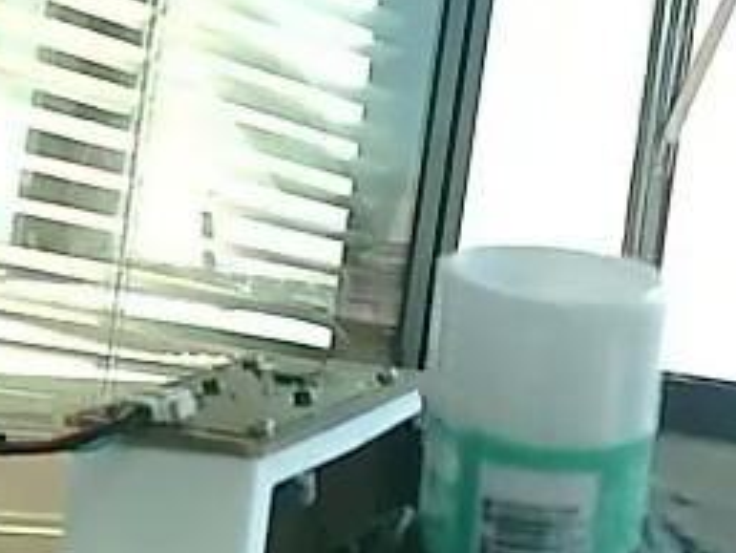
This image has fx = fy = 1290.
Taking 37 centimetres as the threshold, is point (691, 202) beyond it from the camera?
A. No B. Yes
B.
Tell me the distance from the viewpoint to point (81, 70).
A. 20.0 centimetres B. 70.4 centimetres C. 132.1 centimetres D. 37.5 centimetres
B.
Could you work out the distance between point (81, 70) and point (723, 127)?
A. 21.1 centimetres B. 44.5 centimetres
B.
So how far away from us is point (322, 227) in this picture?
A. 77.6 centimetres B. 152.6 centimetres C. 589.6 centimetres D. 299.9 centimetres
A.
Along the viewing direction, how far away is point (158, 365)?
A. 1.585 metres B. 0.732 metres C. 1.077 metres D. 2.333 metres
B.
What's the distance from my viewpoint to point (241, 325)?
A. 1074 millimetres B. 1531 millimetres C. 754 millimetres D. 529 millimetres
C.
